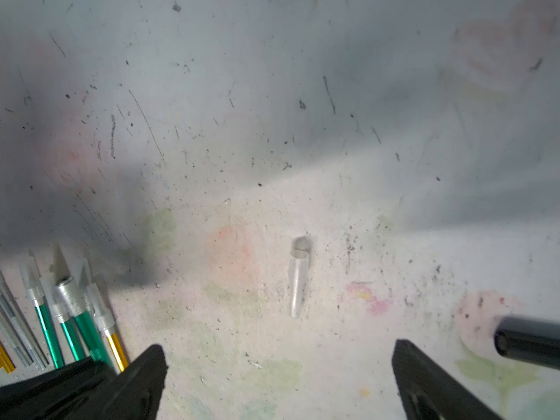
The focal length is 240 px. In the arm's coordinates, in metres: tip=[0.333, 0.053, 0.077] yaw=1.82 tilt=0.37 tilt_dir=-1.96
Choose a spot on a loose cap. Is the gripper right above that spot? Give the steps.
Loose cap: pixel (298, 280)
Going straight down, the gripper lands at: (304, 275)
Gap right in the image ≈ -0.004 m
Gap up in the image ≈ -0.003 m
Image right, in the arm's axes = (cos(yaw), sin(yaw)) = (cos(1.82), sin(1.82)) = (-0.247, 0.969)
Image up, in the arm's axes = (-sin(yaw), cos(yaw)) = (-0.969, -0.247)
Move = gap right × image right + gap up × image up = -0.004 × (-0.247, 0.969) + (-0.003) × (-0.969, -0.247) = (0.004, -0.003) m
Target = tip + move = (0.333, 0.053) + (0.004, -0.003) = (0.337, 0.050) m
Length of the move = √(0.004² + (-0.003)²) = 0.005 m
Lined up (within 0.02 m)? 0.005 < 0.02, so yes
